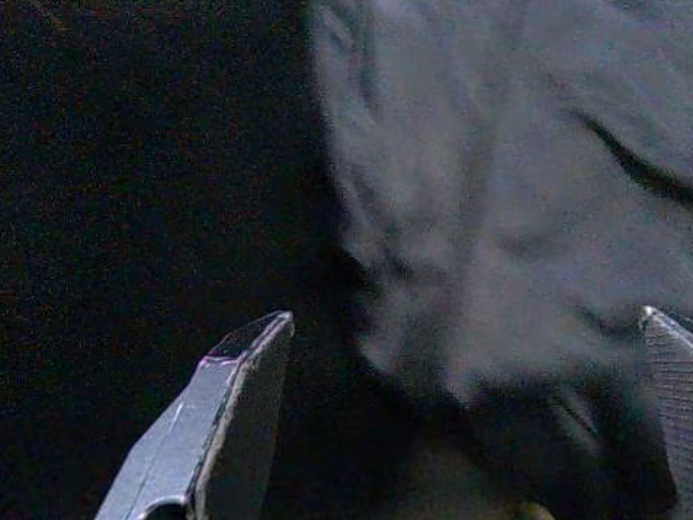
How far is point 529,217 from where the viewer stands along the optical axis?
27.2 cm

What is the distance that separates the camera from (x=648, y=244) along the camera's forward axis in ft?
0.81

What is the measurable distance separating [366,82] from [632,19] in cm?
13.7

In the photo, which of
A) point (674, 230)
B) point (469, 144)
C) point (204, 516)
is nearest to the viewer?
point (204, 516)

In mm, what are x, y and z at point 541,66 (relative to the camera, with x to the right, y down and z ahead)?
(96, -96, 286)

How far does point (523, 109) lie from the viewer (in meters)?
0.28

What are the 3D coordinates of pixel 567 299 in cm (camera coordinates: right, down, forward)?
(9.9, 1.8, 25.8)

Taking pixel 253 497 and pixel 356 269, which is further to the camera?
pixel 356 269

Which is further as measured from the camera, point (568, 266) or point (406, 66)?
point (406, 66)

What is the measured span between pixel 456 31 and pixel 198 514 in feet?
0.96

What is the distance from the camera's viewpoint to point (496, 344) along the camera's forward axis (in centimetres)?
27.3

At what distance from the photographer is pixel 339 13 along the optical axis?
33.8 centimetres

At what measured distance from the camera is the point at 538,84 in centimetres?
28.3

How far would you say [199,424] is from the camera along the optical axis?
0.08m

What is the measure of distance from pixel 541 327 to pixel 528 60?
0.13 meters

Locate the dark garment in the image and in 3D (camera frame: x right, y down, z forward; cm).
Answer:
[561,157], at (10.0, -4.8, 27.0)

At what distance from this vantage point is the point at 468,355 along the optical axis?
0.28m

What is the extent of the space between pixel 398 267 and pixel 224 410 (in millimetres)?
222
